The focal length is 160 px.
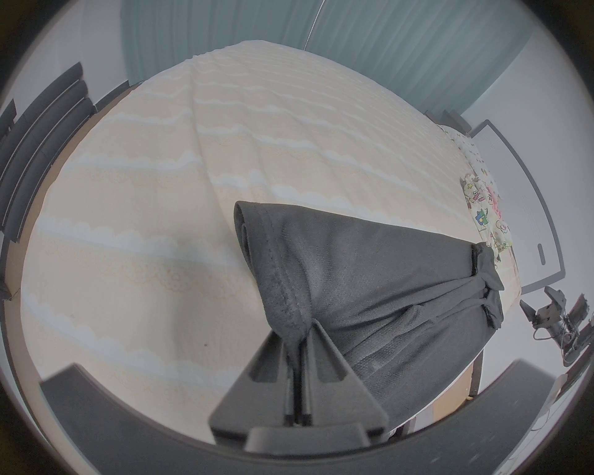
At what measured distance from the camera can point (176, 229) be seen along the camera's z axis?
9.5cm

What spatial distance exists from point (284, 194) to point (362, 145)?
0.570 feet

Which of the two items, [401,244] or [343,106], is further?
[343,106]

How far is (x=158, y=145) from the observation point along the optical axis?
4.40 inches

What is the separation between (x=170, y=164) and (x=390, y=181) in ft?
0.858

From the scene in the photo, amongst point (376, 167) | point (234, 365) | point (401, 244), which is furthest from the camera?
point (376, 167)

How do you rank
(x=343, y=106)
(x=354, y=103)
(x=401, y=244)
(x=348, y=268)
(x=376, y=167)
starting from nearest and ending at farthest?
(x=348, y=268) → (x=401, y=244) → (x=376, y=167) → (x=343, y=106) → (x=354, y=103)

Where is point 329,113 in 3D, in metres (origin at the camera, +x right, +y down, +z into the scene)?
(0.057, -0.213, 0.231)

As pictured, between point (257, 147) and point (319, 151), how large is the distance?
0.074 m

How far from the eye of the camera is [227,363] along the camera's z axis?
77 millimetres

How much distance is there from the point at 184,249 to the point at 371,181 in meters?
0.208

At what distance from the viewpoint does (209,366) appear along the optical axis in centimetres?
7.3

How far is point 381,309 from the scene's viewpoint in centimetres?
12.5

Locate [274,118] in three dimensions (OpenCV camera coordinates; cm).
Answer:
(-2.8, -15.4, 17.9)

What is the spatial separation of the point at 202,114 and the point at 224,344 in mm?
232

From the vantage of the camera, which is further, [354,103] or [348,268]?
[354,103]

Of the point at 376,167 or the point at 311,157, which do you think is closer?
the point at 311,157

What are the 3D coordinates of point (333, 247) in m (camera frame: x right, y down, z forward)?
(0.029, 0.008, 0.123)

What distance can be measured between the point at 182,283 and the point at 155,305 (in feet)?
0.076

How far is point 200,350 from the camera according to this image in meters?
0.075

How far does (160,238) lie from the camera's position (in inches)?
3.53

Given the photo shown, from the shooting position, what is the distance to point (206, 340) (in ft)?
0.256

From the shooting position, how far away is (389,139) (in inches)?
10.71
